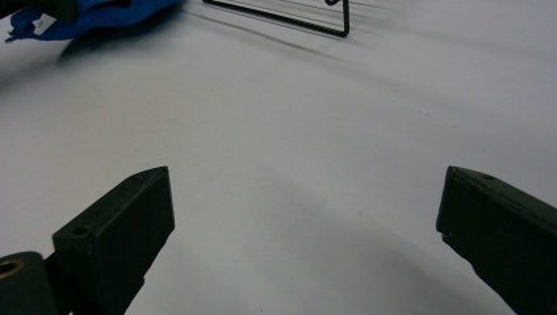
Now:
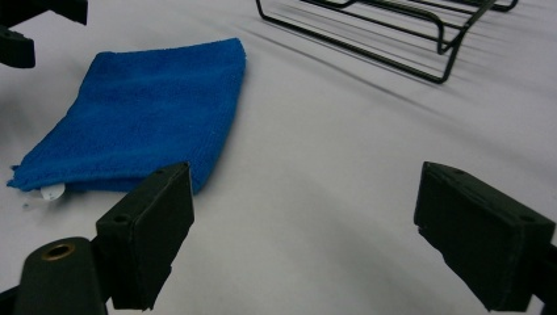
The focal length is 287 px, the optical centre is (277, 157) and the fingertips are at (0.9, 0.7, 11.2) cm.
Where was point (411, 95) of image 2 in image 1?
[319, 48]
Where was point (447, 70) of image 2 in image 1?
[346, 24]
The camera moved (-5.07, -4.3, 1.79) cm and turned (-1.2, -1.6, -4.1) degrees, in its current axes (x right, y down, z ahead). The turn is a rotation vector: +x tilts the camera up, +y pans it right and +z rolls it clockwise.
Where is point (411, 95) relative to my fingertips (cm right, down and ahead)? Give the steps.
Match in image 1: (319, 48)
Lens distortion: small
With the camera's turn undone = (319, 48) rotated by (1.2, 1.6, 4.1) degrees = (336, 44)
Parallax in x = 336 - 411 = -75 px
Pixels from centre = 336 - 277 = 59 px
Depth = (focal length × move right - pixels from centre × move ahead) / parallax = (287 × (-5.07) - 59 × 1.79) / (-75) = (-1455.09 - 105.61) / (-75) = -1560.7 / (-75) = 20.8 cm
Right of the camera = (x - centre x) × depth / focal length = (411 - 277) × 20.8 / 287 = 9.7 cm
Down from the camera = (y - centre y) × depth / focal length = (95 - 157) × 20.8 / 287 = -4.5 cm
From the fingertips = (right, down, depth) - fingertips = (9.7, -4.5, 20.8) - (0.9, 0.7, 11.2) = (8.8, -5.2, 9.6) cm
Between the fingers? no
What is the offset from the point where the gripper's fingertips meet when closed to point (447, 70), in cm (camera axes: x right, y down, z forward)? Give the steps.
Match in image 1: (346, 24)
Lens distortion: small
With the camera's turn undone = (346, 24) rotated by (1.2, 1.6, 4.1) degrees = (365, 21)
Parallax in x = 365 - 447 = -82 px
Pixels from centre = 365 - 277 = 88 px
Depth = (focal length × move right - pixels from centre × move ahead) / parallax = (287 × (-5.07) - 88 × 1.79) / (-82) = (-1455.09 - 157.52) / (-82) = -1612.61 / (-82) = 19.7 cm
Right of the camera = (x - centre x) × depth / focal length = (447 - 277) × 19.7 / 287 = 11.7 cm
Down from the camera = (y - centre y) × depth / focal length = (70 - 157) × 19.7 / 287 = -6.0 cm
From the fingertips = (right, down, depth) - fingertips = (11.7, -6.0, 19.7) - (0.9, 0.7, 11.2) = (10.8, -6.7, 8.5) cm
Between the fingers? no
